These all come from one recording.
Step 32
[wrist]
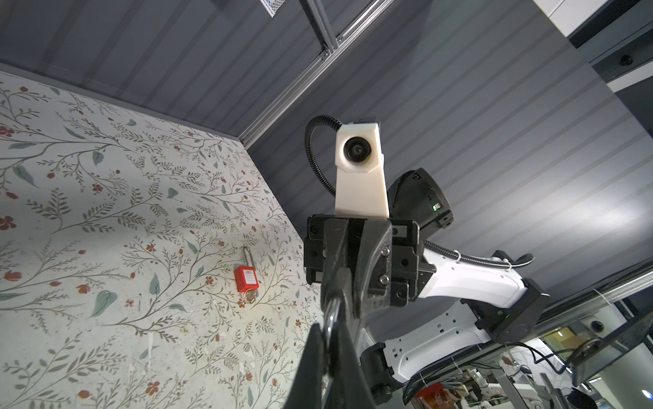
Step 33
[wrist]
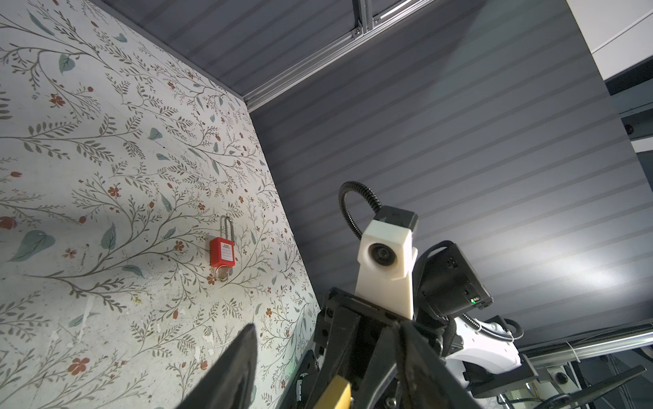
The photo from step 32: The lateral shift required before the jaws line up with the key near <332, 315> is 0.3 centimetres to the right.
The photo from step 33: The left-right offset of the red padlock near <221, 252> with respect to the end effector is 18.0 centimetres to the left.
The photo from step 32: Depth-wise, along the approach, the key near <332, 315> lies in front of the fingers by 0.7 centimetres.
